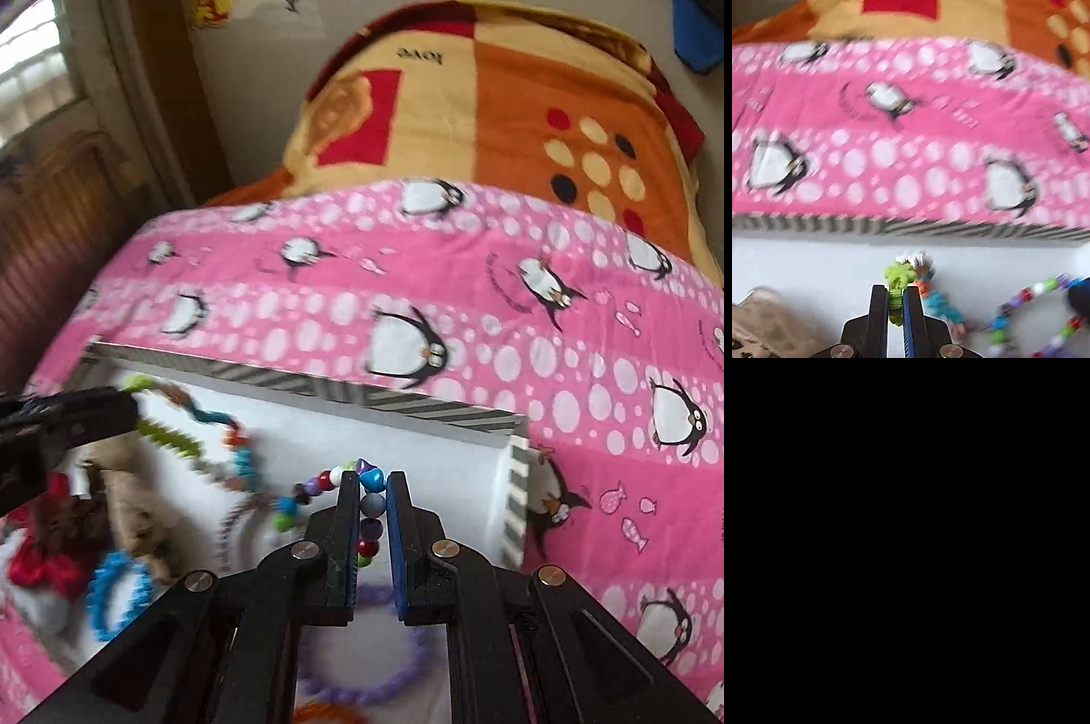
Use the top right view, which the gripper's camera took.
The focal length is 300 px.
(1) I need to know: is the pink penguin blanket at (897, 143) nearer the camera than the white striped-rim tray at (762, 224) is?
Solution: Nope
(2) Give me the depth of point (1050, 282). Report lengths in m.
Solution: I'd say 0.162 meters.
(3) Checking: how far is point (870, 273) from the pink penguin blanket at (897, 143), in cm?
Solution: That's roughly 10.6 centimeters.
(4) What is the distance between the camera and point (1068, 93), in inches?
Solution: About 11.7 inches from the camera.
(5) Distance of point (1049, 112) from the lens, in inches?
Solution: Roughly 11.2 inches from the viewpoint.
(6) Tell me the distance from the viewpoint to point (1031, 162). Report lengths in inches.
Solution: It's roughly 10.0 inches from the lens.
